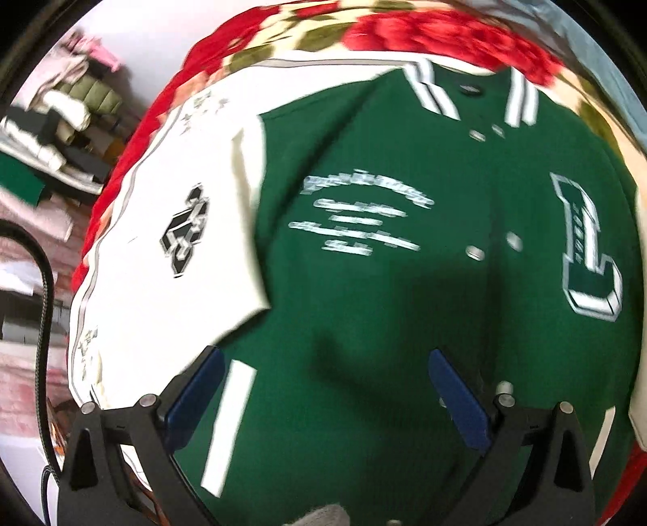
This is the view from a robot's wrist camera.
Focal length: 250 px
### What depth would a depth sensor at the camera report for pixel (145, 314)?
298 millimetres.

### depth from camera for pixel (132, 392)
268 millimetres.

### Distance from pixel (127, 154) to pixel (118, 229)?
254 millimetres.

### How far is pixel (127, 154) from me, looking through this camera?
447 millimetres.

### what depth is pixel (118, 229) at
376 millimetres.

